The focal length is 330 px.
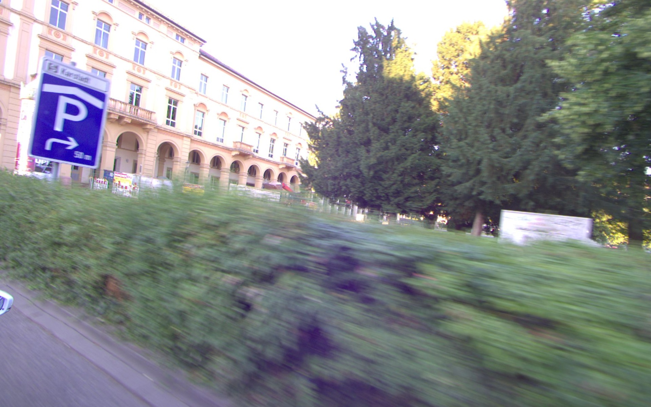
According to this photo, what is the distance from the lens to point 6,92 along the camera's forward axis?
24.0m

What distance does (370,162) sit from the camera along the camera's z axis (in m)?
17.6

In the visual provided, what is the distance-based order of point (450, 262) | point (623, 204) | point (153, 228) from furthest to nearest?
point (623, 204) → point (153, 228) → point (450, 262)

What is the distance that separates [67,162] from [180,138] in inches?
1301

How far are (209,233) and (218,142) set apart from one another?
41.5 m

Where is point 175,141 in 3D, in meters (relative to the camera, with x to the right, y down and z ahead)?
(-16.11, -7.25, 35.56)

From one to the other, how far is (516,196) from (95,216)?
1515cm

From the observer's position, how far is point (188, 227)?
106 inches

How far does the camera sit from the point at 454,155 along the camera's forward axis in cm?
1594

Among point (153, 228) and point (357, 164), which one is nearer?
point (153, 228)

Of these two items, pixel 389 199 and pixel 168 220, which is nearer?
pixel 168 220

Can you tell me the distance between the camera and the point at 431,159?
19.4 meters

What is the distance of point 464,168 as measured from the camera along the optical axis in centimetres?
1596

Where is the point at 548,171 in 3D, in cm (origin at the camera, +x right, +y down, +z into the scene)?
(964, -174, 1457)

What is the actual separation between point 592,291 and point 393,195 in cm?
1704

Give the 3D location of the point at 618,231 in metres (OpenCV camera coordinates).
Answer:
(19.24, 1.17, 22.11)

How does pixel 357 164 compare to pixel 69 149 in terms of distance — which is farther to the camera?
pixel 357 164

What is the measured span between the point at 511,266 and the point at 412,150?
1840cm

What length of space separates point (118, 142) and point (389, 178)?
30348 mm

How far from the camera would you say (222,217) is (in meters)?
2.55

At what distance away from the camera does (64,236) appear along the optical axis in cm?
370

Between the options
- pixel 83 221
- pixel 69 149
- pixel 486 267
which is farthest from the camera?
pixel 69 149

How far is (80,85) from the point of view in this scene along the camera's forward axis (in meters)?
5.78
